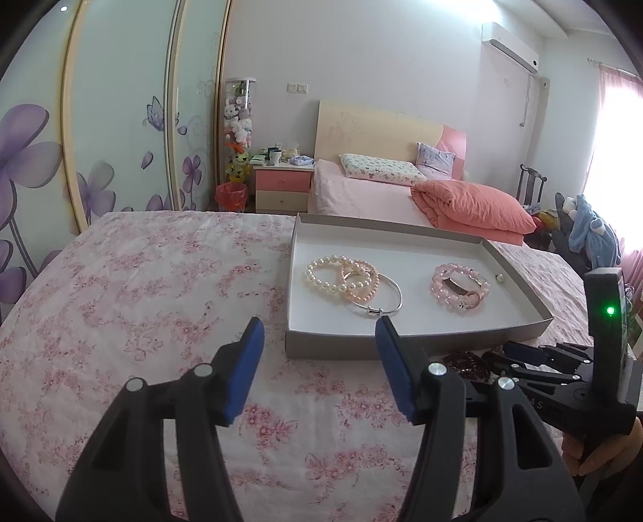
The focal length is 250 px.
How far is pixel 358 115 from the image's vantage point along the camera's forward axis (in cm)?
184.2

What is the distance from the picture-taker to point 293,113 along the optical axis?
6.084 ft

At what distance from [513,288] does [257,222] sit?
0.416 meters

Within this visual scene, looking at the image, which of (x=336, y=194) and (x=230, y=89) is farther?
(x=230, y=89)

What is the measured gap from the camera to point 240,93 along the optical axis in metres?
1.559

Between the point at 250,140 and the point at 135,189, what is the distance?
1298 mm

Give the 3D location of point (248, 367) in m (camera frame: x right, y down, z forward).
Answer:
(-0.028, 0.040, 0.086)

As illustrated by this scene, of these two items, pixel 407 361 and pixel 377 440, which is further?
pixel 377 440

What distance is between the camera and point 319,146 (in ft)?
6.445

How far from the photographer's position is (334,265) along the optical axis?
304 mm

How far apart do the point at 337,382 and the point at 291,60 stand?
7.533ft

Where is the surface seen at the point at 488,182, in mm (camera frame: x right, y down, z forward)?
(1959, -936, 2296)

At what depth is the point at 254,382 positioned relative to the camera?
0.550ft

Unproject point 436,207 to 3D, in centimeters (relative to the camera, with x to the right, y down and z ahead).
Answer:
(65.3, -30.9, 126.6)

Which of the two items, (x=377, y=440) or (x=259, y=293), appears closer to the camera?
(x=377, y=440)

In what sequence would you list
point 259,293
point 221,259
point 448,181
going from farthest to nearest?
point 448,181
point 221,259
point 259,293

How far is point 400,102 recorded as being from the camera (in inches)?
71.91

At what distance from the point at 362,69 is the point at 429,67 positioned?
26.63 inches

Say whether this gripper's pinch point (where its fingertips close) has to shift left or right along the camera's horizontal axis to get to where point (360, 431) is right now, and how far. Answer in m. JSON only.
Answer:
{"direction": "right", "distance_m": 0.029}

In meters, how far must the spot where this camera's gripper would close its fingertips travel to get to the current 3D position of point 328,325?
0.096

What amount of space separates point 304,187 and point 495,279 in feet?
5.677

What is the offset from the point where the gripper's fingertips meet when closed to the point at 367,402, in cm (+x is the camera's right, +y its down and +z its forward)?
(3.6, 7.2, 3.3)

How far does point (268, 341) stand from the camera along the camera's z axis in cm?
20.2

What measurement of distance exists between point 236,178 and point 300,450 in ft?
6.910

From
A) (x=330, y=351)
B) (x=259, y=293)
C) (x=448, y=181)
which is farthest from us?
(x=448, y=181)

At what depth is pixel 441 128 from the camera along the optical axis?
6.267ft

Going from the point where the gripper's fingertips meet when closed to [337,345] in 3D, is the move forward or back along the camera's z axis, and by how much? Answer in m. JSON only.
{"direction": "forward", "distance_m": 0.049}
